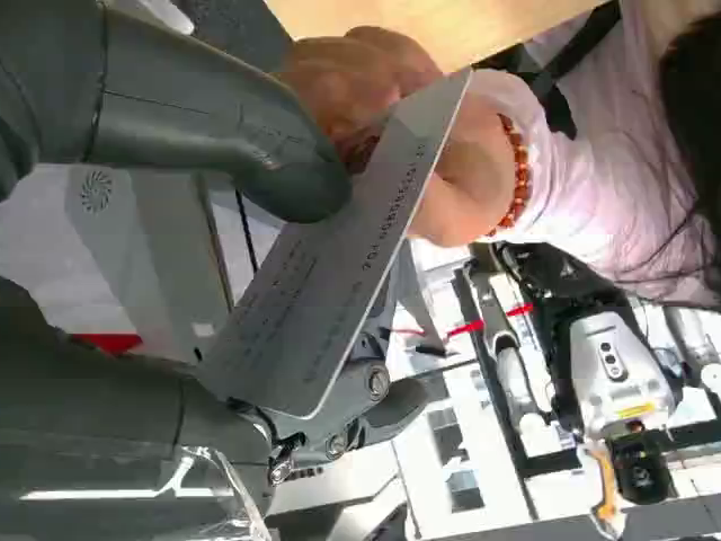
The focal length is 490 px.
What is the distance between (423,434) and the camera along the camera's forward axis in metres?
5.69

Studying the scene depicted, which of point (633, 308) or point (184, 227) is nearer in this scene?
point (184, 227)

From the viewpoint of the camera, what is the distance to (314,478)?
4.94 meters

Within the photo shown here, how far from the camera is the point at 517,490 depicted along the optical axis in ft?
17.40

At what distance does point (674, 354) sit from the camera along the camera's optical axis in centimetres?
167.3

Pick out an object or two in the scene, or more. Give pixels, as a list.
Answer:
- card (345, 242)

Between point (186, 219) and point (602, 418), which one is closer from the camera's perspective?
point (186, 219)

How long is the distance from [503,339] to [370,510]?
12.362 ft

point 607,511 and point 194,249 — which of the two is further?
point 607,511

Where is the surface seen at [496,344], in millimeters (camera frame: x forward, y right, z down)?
(1720, 466, 256)

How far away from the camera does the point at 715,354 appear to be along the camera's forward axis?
1.59 m

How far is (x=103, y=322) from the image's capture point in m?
3.69

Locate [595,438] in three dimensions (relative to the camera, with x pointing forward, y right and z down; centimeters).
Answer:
(158.1, 73.8, 53.3)

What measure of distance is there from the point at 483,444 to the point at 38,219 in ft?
16.13

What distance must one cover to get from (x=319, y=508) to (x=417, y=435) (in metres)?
1.44

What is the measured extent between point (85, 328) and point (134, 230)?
3260 millimetres

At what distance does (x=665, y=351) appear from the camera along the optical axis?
168.2 cm

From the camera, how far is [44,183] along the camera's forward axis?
1750 millimetres
